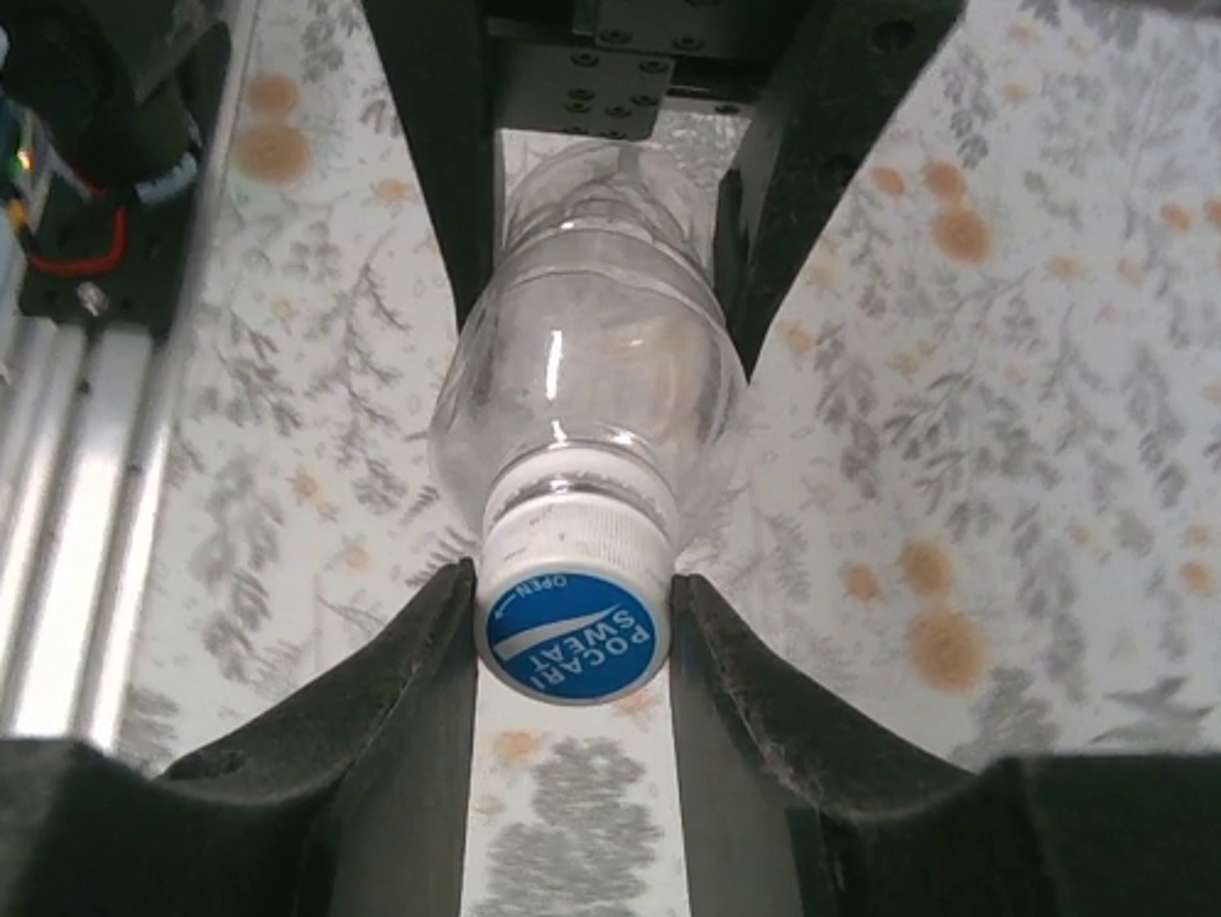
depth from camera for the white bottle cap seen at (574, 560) 13.4 cm
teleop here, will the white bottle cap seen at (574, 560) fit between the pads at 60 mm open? yes
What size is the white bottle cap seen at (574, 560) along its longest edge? 4.0 cm
